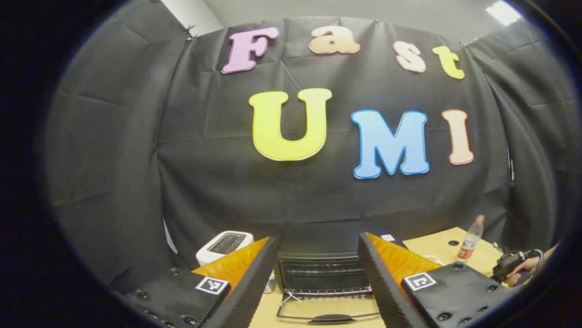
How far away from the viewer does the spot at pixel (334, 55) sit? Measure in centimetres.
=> 70.2
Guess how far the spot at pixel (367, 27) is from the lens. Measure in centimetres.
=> 67.0
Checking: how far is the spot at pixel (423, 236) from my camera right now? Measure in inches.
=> 25.6
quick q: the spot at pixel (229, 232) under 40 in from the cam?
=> Yes
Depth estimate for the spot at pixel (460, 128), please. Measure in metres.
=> 0.602
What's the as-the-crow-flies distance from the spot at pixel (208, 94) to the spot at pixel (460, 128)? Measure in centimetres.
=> 128.9
